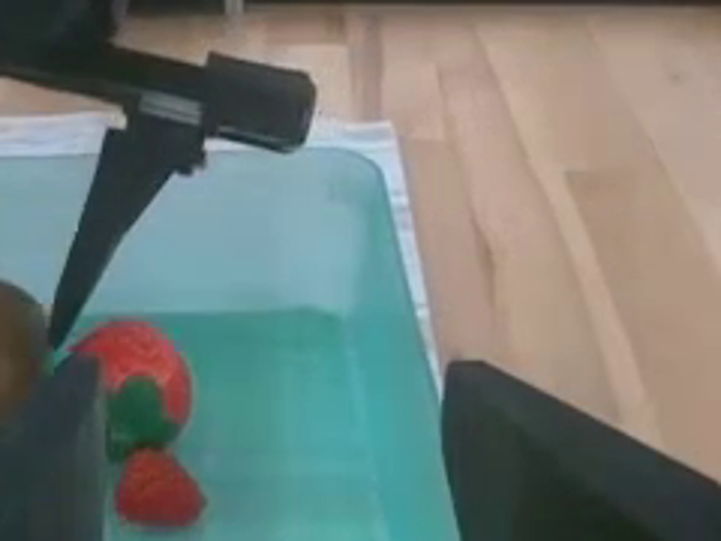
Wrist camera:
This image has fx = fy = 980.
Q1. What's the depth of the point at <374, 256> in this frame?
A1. About 0.336 metres.

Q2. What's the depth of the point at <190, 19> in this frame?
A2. About 0.598 metres.

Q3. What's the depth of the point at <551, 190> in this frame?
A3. About 0.469 metres.

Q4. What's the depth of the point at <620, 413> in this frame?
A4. About 0.360 metres.

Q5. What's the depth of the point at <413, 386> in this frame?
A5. About 0.275 metres.

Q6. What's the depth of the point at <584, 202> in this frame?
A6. About 0.464 metres.

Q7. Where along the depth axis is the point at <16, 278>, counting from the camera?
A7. About 0.360 metres.

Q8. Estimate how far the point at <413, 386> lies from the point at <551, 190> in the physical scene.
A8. About 0.217 metres.

